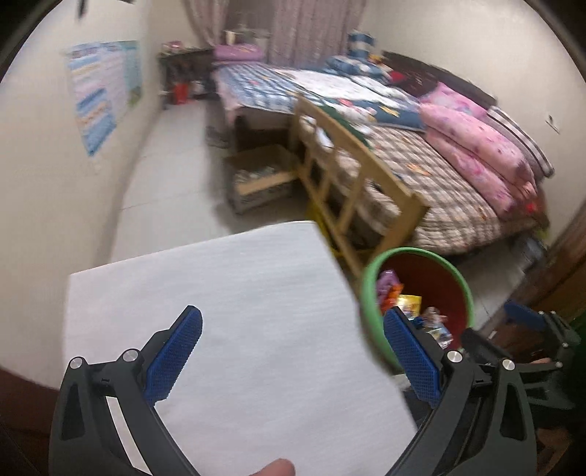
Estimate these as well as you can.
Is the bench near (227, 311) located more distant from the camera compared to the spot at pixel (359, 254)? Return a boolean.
false
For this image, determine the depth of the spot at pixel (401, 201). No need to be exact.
44 cm
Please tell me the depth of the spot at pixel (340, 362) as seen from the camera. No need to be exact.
29 cm
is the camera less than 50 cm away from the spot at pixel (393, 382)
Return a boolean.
true
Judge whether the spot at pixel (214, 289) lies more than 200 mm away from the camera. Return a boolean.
true
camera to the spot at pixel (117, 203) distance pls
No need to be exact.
96 cm
